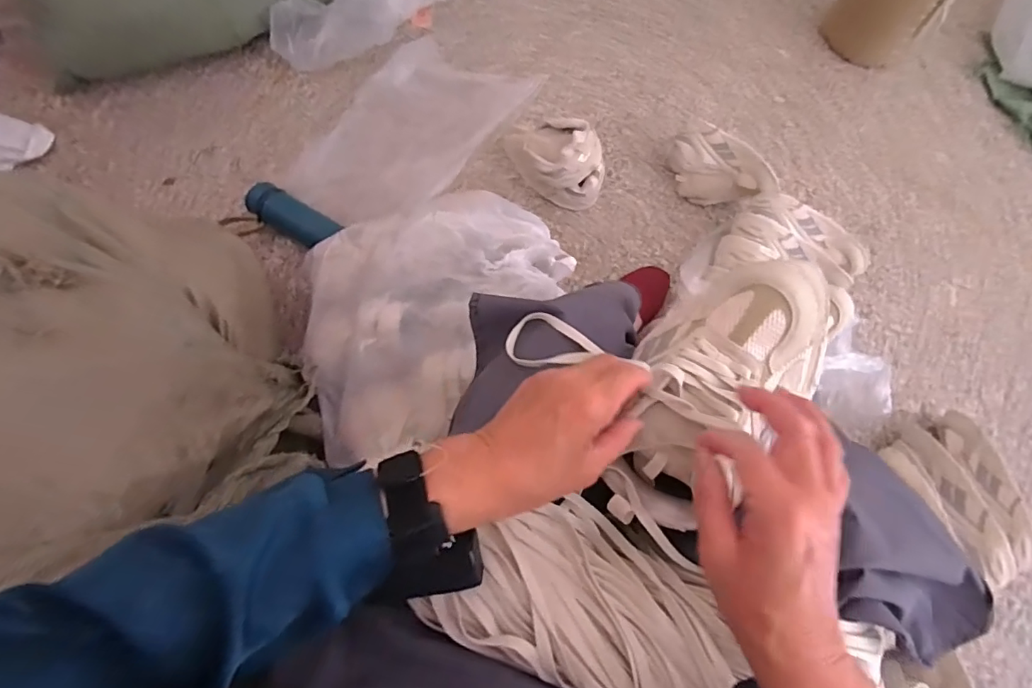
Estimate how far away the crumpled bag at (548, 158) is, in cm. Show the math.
Edges: (505, 151), (603, 151)
True span ≈ 18.2 cm
Span in the image = 603 - 505 = 98 px
Focal length ≈ 510 px
Distance from the camera = focal length · true span / span in the image = 510 · 18.2 / 98 = 94.7 cm
